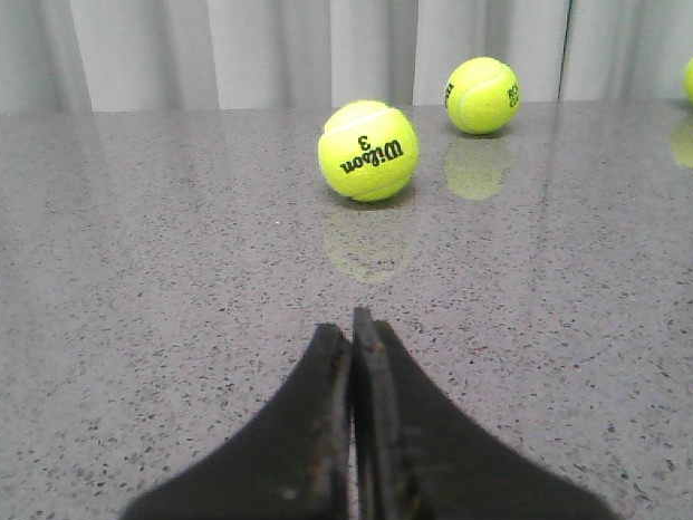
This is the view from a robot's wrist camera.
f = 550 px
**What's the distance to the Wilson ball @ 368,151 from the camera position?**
Approx. 14 inches.

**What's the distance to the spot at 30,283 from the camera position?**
Approx. 12 inches.

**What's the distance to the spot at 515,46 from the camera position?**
Approx. 24 inches.

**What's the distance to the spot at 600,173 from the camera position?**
Approx. 16 inches.

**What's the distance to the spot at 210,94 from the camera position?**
Approx. 26 inches.

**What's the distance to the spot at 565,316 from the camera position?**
Approx. 10 inches.

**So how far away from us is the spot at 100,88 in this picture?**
Approx. 26 inches.

